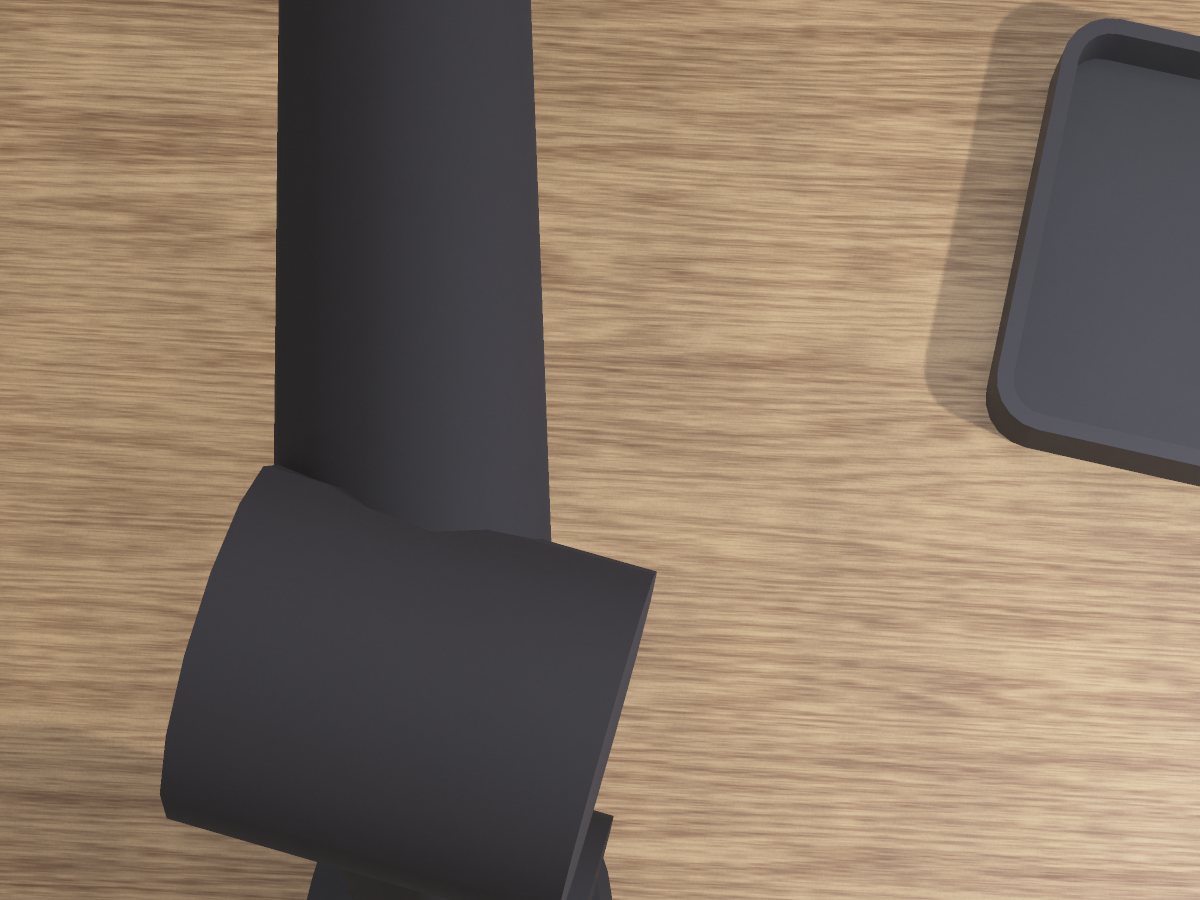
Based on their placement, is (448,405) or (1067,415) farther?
(1067,415)

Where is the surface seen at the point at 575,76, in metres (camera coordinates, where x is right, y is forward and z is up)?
(-0.009, 1.016, 0.135)

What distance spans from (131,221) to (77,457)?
88 mm

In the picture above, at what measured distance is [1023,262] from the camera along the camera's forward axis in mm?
972

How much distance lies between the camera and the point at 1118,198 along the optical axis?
1004 millimetres

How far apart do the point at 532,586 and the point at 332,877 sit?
31.5cm

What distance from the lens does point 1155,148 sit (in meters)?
1.008

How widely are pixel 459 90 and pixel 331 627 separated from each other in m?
0.130

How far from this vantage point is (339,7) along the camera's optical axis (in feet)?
1.974

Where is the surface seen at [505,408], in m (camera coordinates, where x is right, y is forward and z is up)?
(-0.019, 0.565, 0.008)

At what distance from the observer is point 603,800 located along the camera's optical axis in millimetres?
961

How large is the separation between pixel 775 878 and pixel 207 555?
0.743 ft

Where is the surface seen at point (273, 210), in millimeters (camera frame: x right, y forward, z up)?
(-117, 1005, 86)

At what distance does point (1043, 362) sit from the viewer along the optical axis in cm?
99.1

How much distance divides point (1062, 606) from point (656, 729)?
148 mm

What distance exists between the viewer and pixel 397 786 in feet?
1.722

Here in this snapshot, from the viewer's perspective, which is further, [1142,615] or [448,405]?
[1142,615]

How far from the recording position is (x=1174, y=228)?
3.285 ft

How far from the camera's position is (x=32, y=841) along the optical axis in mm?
958

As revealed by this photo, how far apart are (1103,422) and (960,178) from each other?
0.102 metres

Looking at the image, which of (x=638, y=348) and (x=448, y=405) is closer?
(x=448, y=405)
